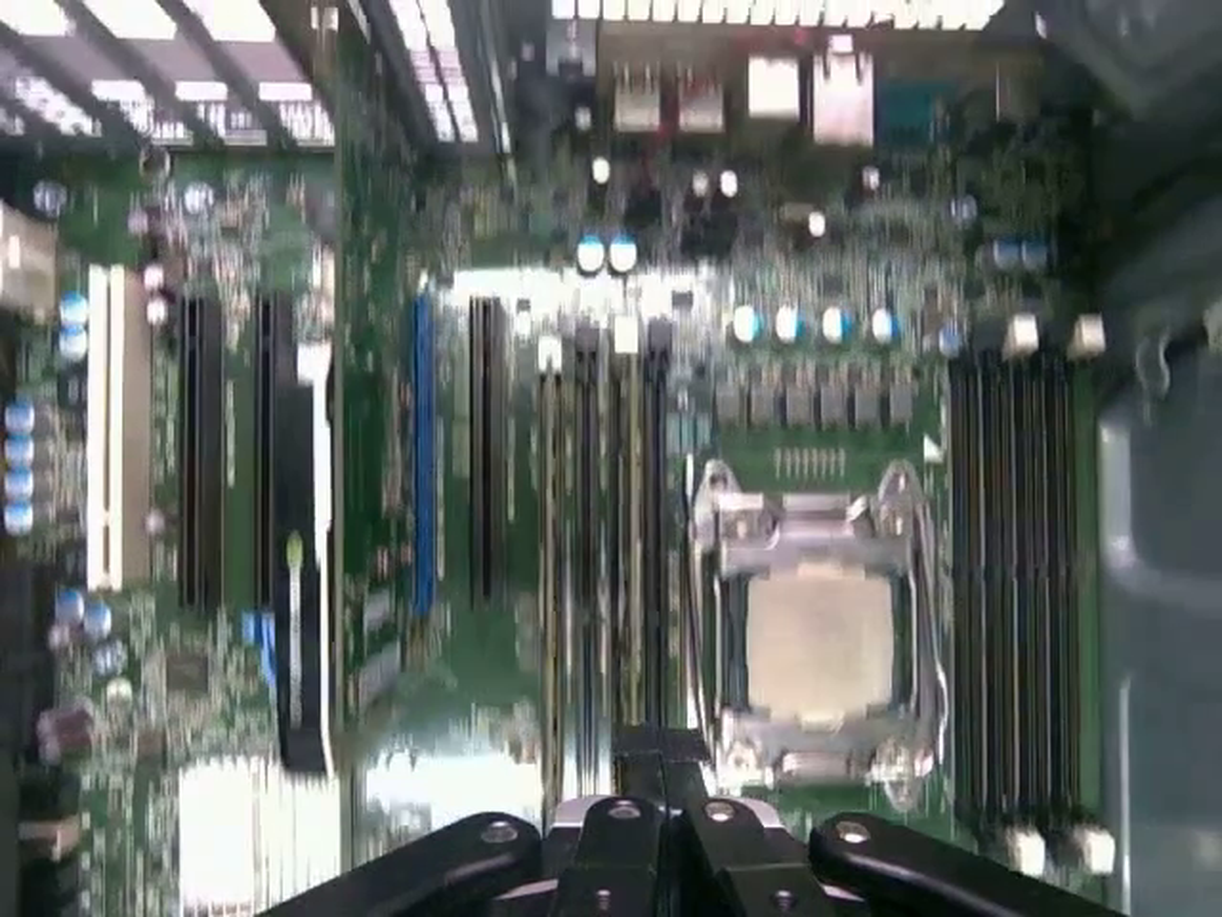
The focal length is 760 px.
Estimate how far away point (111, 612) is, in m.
0.212
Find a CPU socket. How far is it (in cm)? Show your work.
Location: (825, 686)
Edges: (809, 493), (831, 781)
Apparent size = √((831 − 809)² + (781 − 493)²) = 289 px
True size ≈ 8.5 cm
Depth = focal length × true size / apparent size = 760 × 8.5 / 289 = 22.4 cm
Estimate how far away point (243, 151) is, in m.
0.219
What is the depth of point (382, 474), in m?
0.177
